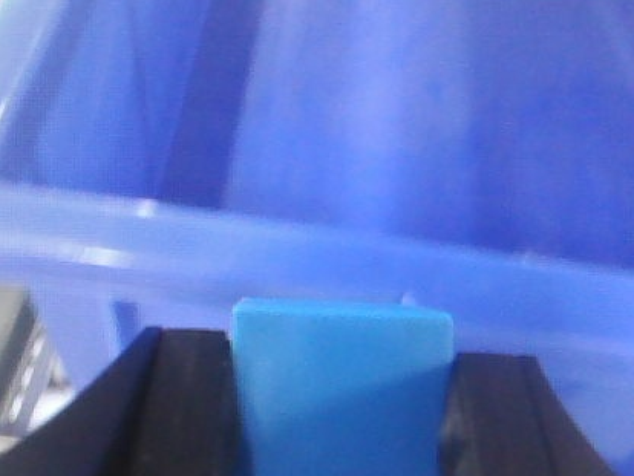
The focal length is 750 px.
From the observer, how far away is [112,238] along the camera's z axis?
0.578ft

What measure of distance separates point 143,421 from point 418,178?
0.340m

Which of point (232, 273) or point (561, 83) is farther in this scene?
point (561, 83)

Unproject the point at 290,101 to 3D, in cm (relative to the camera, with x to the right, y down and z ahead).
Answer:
(-1.6, -8.0, 43.9)

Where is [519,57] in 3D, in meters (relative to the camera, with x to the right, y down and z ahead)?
(0.132, -0.118, 0.492)

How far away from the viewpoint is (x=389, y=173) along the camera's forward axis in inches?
16.48

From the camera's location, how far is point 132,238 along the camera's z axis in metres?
0.177

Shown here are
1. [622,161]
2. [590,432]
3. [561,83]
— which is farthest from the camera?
[561,83]

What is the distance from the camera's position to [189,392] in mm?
101

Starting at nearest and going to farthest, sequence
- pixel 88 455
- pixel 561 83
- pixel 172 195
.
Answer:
pixel 88 455 → pixel 172 195 → pixel 561 83

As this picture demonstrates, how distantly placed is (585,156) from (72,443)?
1.365 ft

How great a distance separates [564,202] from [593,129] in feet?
0.218

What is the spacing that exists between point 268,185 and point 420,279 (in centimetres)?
22.9

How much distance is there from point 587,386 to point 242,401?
0.157 m

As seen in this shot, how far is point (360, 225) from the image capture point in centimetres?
39.5

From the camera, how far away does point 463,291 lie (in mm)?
181

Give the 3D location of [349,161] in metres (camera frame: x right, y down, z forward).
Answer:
(0.018, -0.043, 0.419)

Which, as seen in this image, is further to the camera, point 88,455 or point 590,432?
point 590,432

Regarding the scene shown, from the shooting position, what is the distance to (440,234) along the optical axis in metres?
0.400

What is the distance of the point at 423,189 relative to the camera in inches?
16.40

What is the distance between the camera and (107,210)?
0.180 metres

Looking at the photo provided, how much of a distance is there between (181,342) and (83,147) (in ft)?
0.500

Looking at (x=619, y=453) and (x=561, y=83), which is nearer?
(x=619, y=453)
